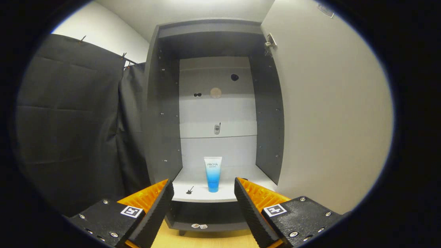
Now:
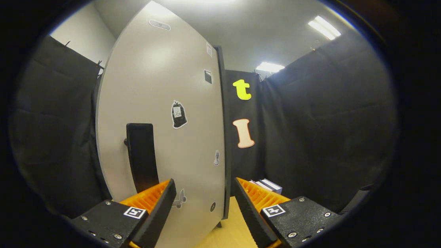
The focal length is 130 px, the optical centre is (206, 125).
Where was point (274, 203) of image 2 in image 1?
on the gripper
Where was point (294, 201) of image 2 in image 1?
on the gripper
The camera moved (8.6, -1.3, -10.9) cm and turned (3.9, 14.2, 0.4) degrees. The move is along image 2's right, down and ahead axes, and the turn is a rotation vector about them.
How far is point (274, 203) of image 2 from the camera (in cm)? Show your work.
In image 1: it moves with the camera, so can't triangulate
Depth: about 8.0 cm
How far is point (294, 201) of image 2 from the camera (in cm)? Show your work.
In image 1: it moves with the camera, so can't triangulate
Depth: about 6.6 cm
